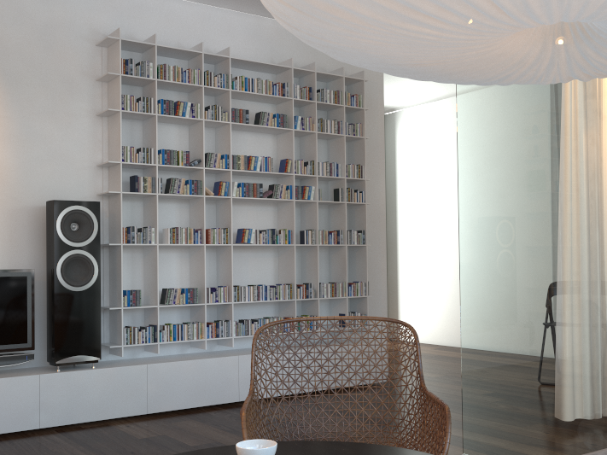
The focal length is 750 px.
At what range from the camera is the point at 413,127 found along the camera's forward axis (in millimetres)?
8822

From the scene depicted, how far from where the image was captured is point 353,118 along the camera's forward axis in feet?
19.8

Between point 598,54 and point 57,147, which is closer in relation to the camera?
point 598,54

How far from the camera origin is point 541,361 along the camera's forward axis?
3.23m

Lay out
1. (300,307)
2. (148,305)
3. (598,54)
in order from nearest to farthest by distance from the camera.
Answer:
(598,54) → (148,305) → (300,307)

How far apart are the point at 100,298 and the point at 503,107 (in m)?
2.62

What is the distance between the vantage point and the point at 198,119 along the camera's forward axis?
5.12m

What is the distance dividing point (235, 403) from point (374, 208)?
2.04m

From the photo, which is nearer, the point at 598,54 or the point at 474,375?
the point at 598,54

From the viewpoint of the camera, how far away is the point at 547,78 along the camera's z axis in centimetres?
209

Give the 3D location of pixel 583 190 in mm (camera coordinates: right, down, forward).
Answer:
(1153, -151, 3068)

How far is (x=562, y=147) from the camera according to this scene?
10.4 feet

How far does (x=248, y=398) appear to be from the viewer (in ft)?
9.11

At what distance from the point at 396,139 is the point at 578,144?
602cm

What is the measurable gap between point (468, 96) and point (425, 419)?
1612 mm

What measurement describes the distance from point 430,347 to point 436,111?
2642 millimetres

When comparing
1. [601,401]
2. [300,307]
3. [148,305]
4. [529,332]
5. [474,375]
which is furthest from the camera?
[300,307]

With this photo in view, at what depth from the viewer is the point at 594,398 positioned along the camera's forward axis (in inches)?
118

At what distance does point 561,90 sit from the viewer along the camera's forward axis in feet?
10.4

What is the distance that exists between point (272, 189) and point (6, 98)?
1.84 meters

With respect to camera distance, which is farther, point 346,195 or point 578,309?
point 346,195

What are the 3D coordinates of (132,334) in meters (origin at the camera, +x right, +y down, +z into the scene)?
(-1.08, 0.68, 4.81)

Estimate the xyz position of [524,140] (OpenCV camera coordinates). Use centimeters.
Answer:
(98, -39, 333)
